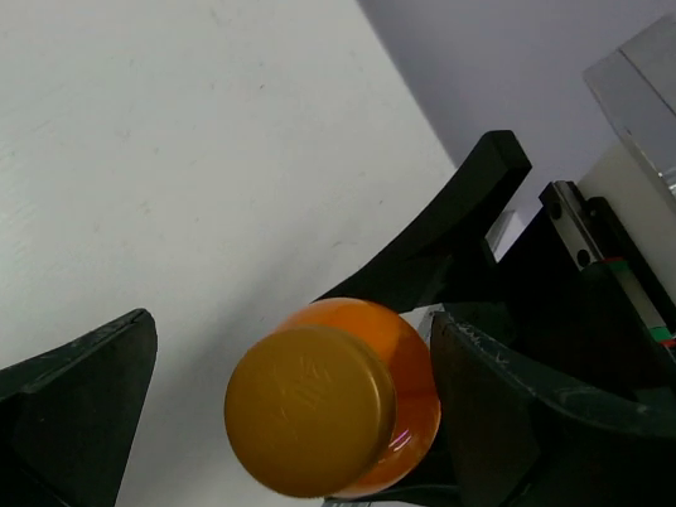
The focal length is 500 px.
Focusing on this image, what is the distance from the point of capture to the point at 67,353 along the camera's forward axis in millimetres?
102

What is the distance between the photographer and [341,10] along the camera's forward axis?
0.54m

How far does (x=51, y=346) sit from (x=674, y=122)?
32.9 centimetres

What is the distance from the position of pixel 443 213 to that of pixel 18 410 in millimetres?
155

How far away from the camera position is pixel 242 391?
125 mm

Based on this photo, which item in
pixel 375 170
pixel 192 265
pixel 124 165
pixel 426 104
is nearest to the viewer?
pixel 124 165

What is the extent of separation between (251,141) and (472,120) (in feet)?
1.12

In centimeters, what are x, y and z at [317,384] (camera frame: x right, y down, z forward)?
(-0.5, 3.1, 11.9)

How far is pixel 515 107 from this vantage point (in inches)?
24.50

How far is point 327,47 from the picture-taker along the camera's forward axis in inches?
20.25

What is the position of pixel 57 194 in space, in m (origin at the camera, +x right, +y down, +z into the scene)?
(-0.186, -0.039, 0.316)

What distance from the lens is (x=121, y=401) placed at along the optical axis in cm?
12.0

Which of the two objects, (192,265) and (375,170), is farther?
(375,170)

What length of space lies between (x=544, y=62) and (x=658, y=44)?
50.7 centimetres

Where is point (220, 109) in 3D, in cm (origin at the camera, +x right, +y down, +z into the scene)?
(-9.9, -12.1, 41.4)

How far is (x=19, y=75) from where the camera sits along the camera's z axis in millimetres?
311

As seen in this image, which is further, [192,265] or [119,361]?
[192,265]

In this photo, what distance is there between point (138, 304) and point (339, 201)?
0.748 ft

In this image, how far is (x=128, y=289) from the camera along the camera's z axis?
339mm

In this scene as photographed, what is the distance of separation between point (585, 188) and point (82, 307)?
0.30m

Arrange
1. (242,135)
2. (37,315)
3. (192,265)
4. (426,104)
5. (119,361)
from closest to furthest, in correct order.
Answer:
1. (119,361)
2. (37,315)
3. (192,265)
4. (242,135)
5. (426,104)

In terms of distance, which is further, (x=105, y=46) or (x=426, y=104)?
(x=426, y=104)

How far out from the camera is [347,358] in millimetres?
118
